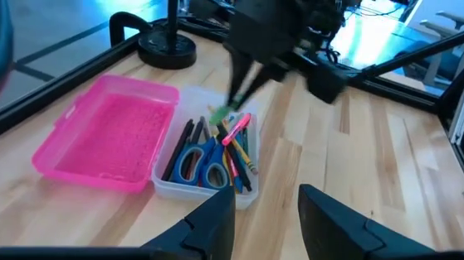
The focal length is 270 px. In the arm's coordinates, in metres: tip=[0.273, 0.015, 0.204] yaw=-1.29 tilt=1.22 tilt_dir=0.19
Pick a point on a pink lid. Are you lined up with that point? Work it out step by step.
Pink lid: at (108, 136)
Going straight down, the gripper lands: below the image
Error right in the image ≈ -0.169 m
Error up in the image ≈ 0.241 m
Image right, in the arm's axes = (cos(yaw), sin(yaw)) = (cos(-1.29), sin(-1.29)) = (0.277, -0.961)
Image up, in the arm's axes = (-sin(yaw), cos(yaw)) = (0.961, 0.277)
Move = error right × image right + error up × image up = -0.169 × (0.277, -0.961) + 0.241 × (0.961, 0.277) = (0.185, 0.229) m
Target = tip + move = (0.273, 0.015) + (0.185, 0.229) = (0.458, 0.244) m
Distance to move = √(0.185² + 0.229²) = 0.294 m
Lined up (within 0.02 m)? 0.294 ≥ 0.02, so no
